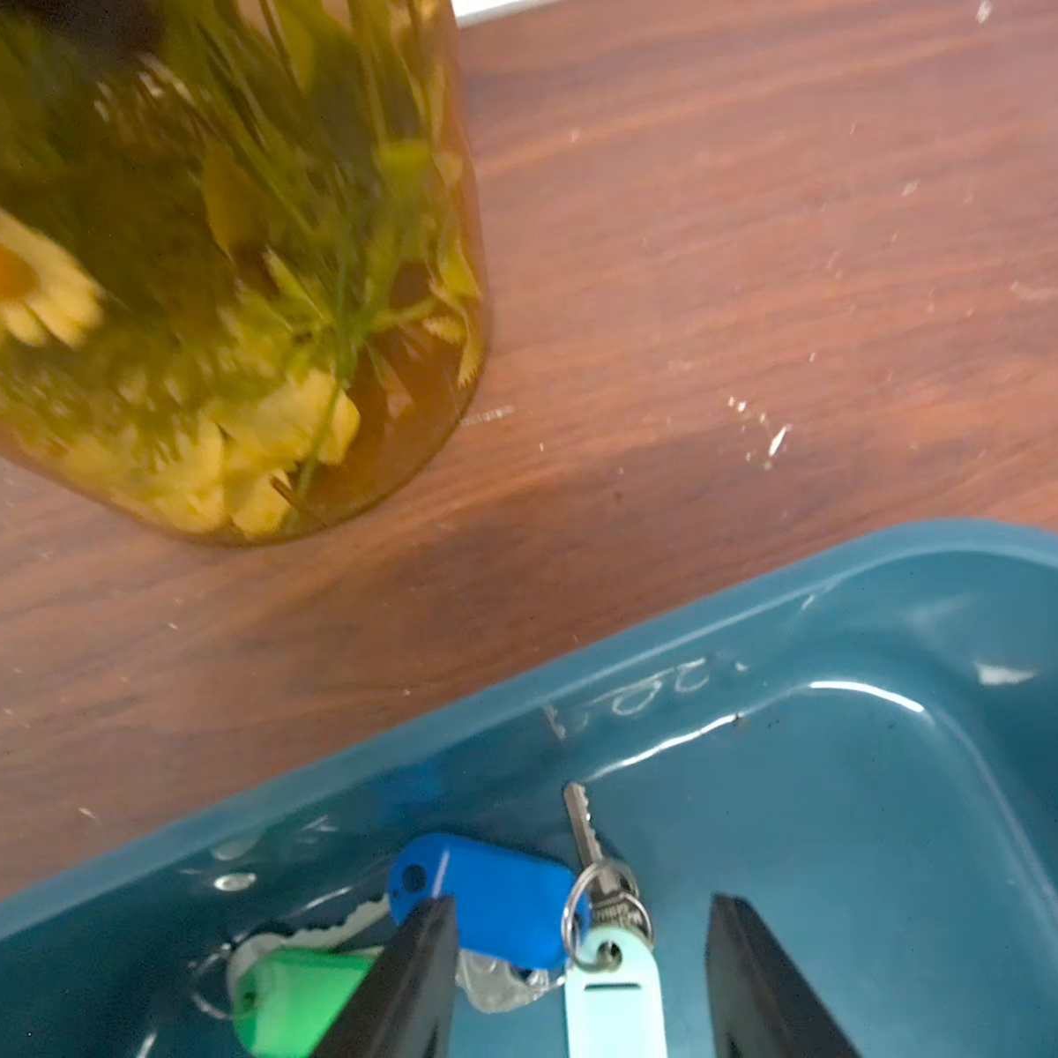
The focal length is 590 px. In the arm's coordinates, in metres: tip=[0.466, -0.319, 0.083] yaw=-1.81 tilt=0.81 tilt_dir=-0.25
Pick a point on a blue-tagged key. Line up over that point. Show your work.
Blue-tagged key: at (511, 890)
Where the gripper would land: (567, 862)
Error right in the picture ≈ -0.012 m
Error up in the picture ≈ -0.005 m
Picture right, in the arm's axes = (cos(yaw), sin(yaw)) = (cos(-1.81), sin(-1.81)) = (-0.237, -0.972)
Picture up, in the arm's axes = (-sin(yaw), cos(yaw)) = (0.972, -0.237)
Move = error right × picture right + error up × picture up = -0.012 × (-0.237, -0.972) + (-0.005) × (0.972, -0.237) = (-0.002, 0.013) m
Target = tip + move = (0.466, -0.319) + (-0.002, 0.013) = (0.464, -0.306) m
Length of the move = √((-0.002)² + 0.013²) = 0.013 m
Lined up to begin with (within 0.02 m)? 0.013 < 0.02, so yes
